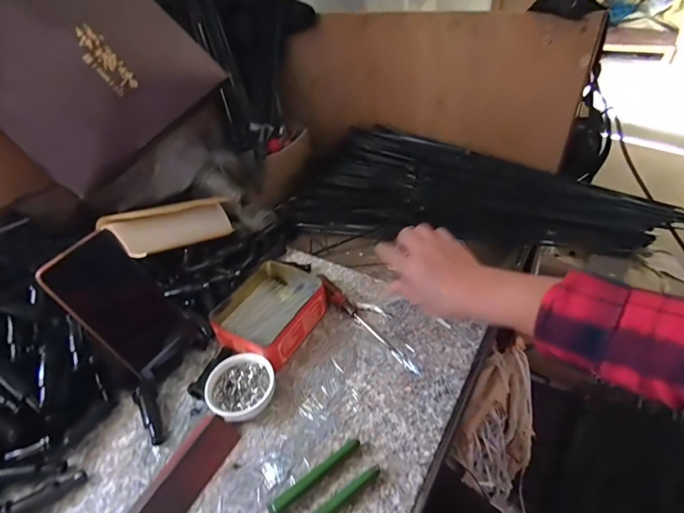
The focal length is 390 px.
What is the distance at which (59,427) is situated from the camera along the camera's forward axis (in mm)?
401

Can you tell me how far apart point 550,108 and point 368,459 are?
571mm

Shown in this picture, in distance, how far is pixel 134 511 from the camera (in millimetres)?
342

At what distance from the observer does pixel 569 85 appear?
0.574 m

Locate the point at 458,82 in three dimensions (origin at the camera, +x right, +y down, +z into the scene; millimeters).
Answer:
(197, -293, 661)

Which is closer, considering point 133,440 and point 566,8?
point 133,440

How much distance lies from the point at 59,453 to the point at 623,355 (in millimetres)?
529

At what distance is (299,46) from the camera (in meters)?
0.743

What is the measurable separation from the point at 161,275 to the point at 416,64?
1.743 feet

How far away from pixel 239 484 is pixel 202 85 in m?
0.527

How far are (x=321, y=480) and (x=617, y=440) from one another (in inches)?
28.37

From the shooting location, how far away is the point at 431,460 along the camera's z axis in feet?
1.220

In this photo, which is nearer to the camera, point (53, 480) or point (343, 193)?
point (53, 480)

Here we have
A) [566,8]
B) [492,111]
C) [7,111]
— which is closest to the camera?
[7,111]

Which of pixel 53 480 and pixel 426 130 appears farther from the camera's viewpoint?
pixel 426 130

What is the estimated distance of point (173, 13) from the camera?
0.673m

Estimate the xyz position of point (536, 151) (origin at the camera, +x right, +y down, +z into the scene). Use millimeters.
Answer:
(330, -178, 663)

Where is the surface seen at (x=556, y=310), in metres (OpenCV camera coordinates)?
(0.187, 0.047, 0.342)

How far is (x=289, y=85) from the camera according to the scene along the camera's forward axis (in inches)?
30.88

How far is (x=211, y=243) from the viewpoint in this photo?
62.2 cm

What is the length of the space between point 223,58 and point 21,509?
0.683 metres

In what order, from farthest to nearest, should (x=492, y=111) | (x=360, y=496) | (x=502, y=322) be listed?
(x=492, y=111), (x=502, y=322), (x=360, y=496)

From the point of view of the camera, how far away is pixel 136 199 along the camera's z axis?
2.067 ft
